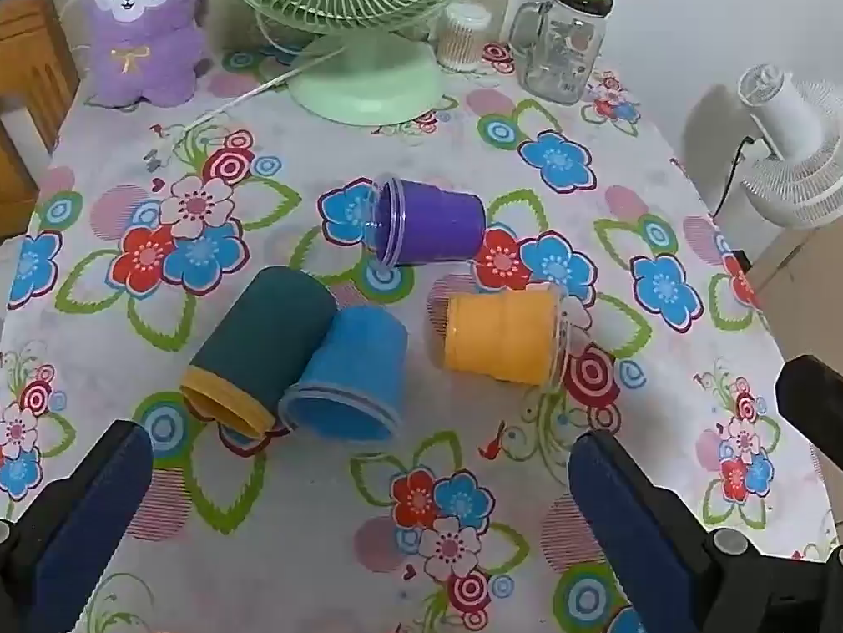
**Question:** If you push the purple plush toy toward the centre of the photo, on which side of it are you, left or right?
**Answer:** left

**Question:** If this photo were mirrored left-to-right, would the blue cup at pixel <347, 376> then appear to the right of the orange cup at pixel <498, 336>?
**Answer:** yes

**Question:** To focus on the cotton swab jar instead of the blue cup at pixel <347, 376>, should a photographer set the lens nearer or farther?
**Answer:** farther

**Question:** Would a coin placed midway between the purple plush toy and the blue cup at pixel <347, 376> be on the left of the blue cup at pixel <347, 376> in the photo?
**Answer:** yes

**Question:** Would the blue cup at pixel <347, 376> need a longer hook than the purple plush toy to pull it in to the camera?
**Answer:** no

